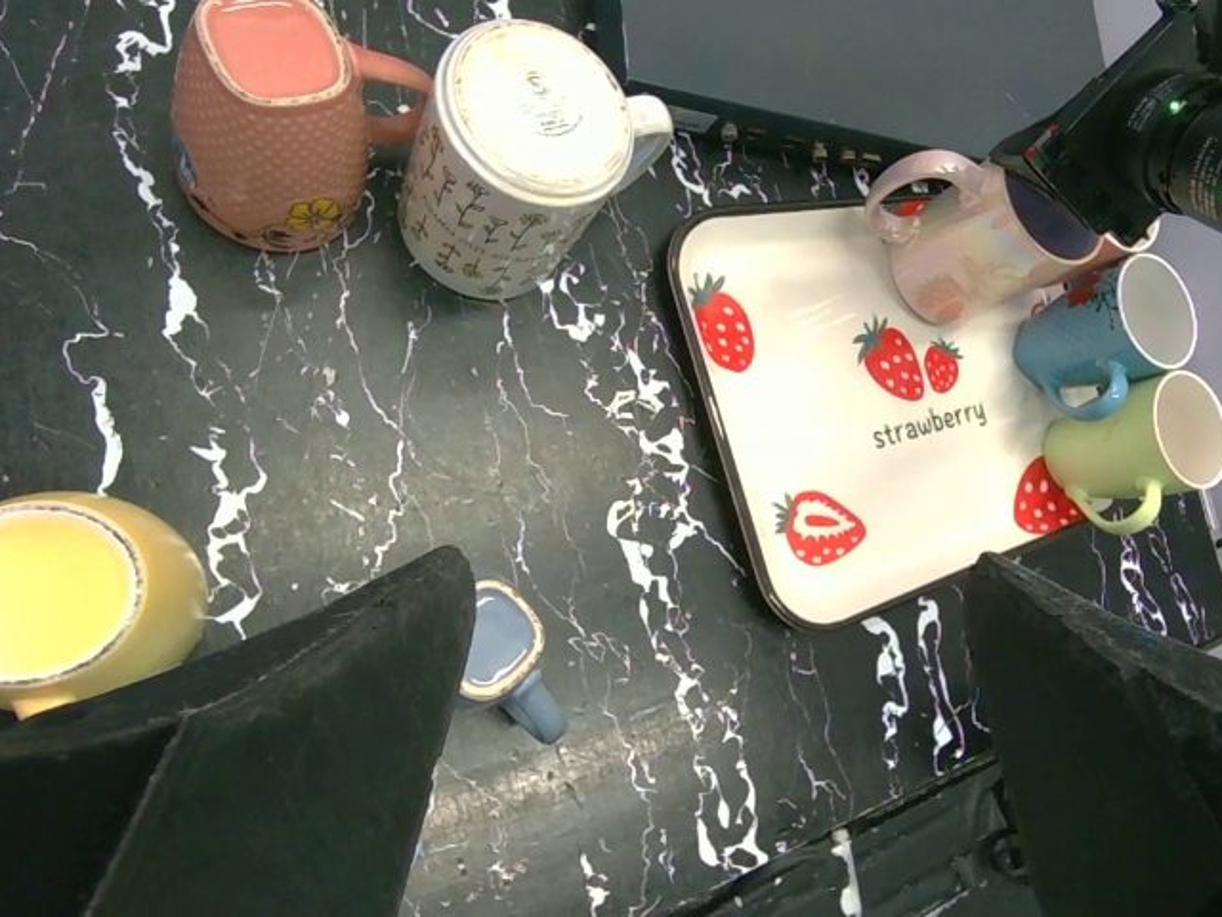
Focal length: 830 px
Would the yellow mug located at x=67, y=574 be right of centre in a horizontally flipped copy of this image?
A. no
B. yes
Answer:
B. yes
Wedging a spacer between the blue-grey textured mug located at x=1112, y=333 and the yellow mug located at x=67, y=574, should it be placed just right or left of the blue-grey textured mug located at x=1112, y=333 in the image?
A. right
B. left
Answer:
B. left
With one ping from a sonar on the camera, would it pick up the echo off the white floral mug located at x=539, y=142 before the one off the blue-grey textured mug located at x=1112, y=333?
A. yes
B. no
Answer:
A. yes
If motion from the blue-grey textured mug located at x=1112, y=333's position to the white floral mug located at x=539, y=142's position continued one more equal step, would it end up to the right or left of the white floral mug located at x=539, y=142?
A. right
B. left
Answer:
B. left
